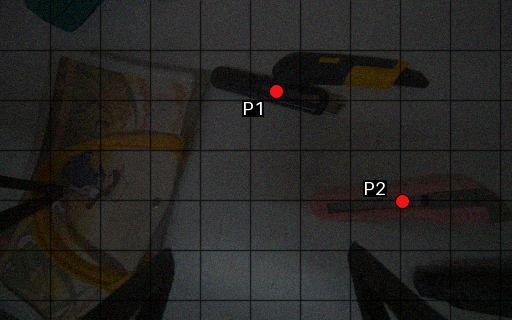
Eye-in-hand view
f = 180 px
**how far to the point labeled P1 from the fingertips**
0.168 metres

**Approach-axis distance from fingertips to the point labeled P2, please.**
0.073 metres

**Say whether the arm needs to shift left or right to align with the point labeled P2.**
right

